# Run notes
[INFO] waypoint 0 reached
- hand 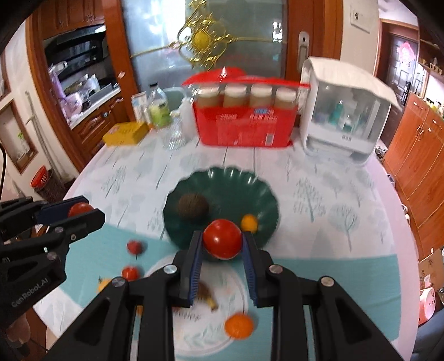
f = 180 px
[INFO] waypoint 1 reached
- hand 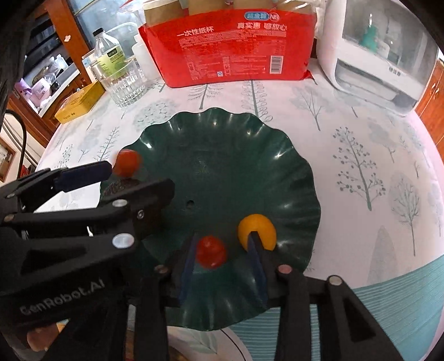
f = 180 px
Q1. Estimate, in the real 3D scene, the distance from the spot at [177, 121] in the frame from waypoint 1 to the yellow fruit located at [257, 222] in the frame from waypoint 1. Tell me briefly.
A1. roughly 165 mm

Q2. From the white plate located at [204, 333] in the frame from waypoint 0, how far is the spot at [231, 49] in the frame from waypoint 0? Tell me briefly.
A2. About 779 mm apart.

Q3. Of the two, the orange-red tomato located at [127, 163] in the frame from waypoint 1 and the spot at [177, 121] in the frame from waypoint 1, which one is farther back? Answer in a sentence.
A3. The more distant is the spot at [177, 121] in the frame from waypoint 1.

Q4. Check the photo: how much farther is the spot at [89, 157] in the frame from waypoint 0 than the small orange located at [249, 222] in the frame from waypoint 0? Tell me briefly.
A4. by 860 mm

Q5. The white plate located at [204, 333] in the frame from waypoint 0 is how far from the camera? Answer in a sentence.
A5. The depth is 207 mm.

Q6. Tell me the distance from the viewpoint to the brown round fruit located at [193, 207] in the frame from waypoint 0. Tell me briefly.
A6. Around 322 mm.

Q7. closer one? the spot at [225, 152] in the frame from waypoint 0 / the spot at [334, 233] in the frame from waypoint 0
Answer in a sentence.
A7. That's the spot at [334, 233] in the frame from waypoint 0.

